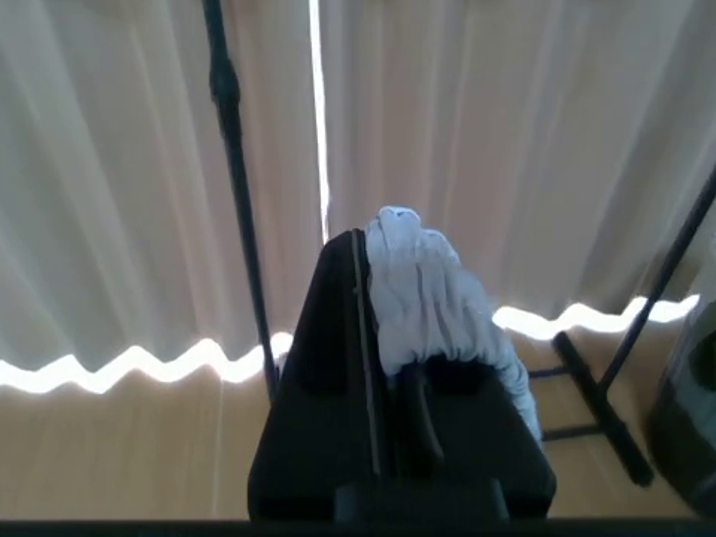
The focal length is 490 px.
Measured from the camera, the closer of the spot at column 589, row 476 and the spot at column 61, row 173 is the spot at column 61, row 173.
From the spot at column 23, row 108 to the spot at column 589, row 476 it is 126.5 cm.
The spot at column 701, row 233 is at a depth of 116.5 cm.
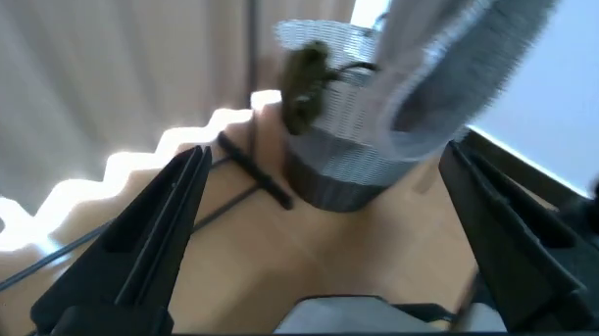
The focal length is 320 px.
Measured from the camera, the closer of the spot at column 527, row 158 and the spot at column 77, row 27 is the spot at column 77, row 27.
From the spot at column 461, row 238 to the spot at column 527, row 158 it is 50.9 cm.
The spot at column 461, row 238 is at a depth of 101.1 cm.
